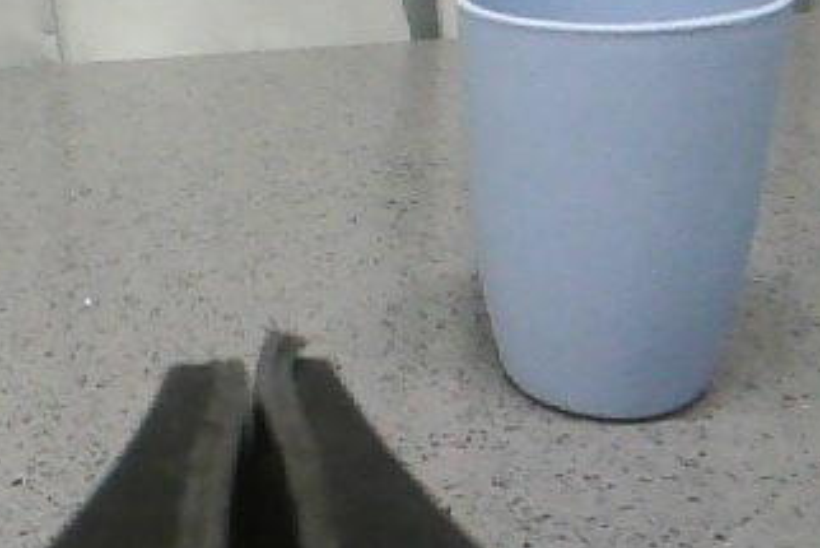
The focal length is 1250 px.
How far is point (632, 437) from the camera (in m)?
0.307
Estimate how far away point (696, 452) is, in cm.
30.0
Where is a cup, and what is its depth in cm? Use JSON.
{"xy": [620, 75], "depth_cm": 27.0}
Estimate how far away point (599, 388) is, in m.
0.309
